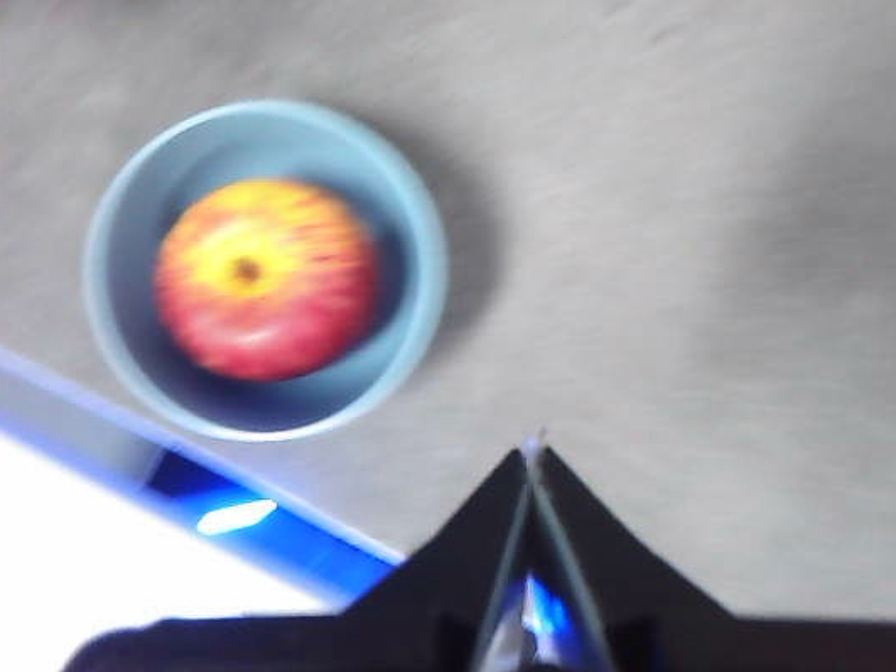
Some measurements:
Is the apple less broad than 5.2 inches? Reply YES or NO.
YES
Imagine sliding the apple at 264,270 to where the bowl at 257,137 is: how far left/right, up/down and forward/back does it go, by the camera's axes? (Unit: inches)
left 0.5, up 2.1, forward 1.2
